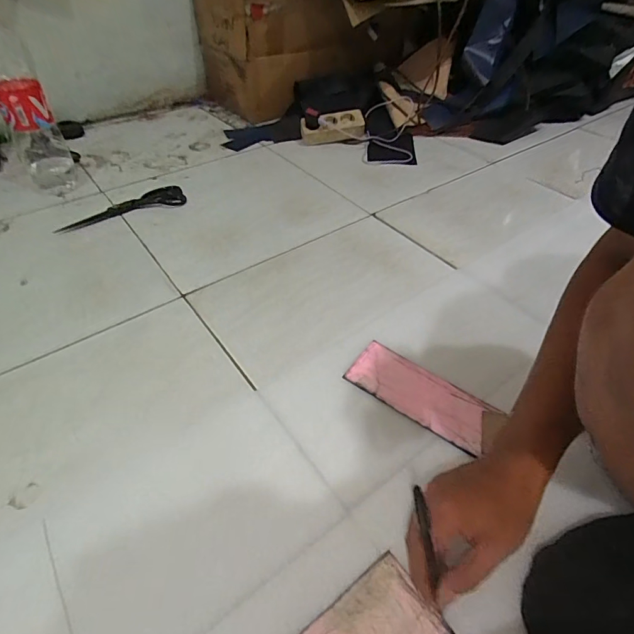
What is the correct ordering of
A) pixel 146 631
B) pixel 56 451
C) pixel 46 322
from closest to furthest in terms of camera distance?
pixel 146 631 → pixel 56 451 → pixel 46 322

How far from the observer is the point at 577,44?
104.4 cm

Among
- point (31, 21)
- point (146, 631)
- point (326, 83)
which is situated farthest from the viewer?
point (326, 83)

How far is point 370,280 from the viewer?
64.7cm

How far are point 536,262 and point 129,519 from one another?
2.259ft

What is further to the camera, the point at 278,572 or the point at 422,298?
the point at 422,298

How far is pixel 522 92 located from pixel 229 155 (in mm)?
798

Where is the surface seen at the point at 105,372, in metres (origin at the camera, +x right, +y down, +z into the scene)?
(-0.272, 0.071, 0.516)

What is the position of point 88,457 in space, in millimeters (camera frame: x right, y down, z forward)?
(-247, 153, 436)

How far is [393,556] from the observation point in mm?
375

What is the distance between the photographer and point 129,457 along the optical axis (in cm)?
43.7

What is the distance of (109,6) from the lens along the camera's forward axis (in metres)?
0.934

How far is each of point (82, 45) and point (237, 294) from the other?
2.942ft

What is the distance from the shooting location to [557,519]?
0.405 m

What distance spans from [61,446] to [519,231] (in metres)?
0.779

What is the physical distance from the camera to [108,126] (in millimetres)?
1055

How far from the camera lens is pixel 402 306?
60.8 centimetres

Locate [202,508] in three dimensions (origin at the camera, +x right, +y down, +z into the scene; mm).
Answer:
(-114, 190, 399)

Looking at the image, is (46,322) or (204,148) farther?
(204,148)

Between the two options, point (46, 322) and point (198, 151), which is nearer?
point (46, 322)

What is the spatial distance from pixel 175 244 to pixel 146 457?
0.393 metres

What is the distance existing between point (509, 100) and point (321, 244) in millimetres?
788

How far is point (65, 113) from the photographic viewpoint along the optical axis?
104.8 centimetres
